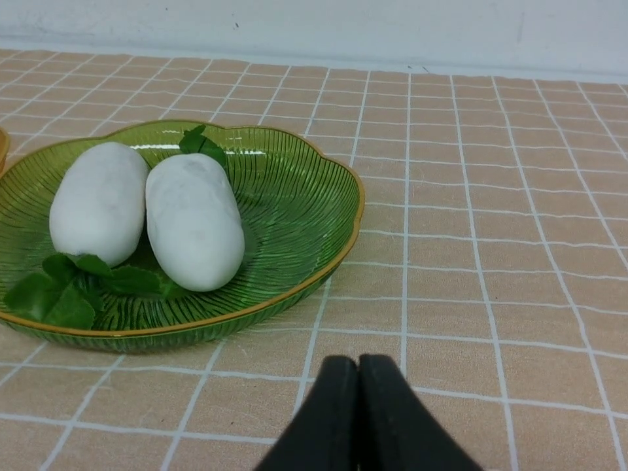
Compared to 30mm, is the radish at <193, 218> wider?
Yep
Can you tell me which is farther away, the green plate or the radish at <193, 218>?
The green plate
